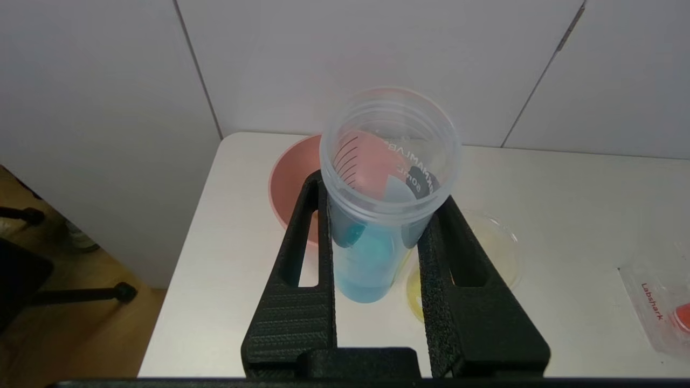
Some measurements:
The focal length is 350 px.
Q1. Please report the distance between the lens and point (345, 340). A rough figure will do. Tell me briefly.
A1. Depth: 14 inches.

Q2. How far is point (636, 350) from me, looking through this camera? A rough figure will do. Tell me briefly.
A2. Looks like 13 inches.

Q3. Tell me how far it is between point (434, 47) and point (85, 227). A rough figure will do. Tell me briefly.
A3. Straight line: 32 inches.

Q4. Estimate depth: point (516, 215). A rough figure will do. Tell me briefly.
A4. 17 inches.

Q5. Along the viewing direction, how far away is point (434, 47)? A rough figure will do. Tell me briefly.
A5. Close to 15 inches.

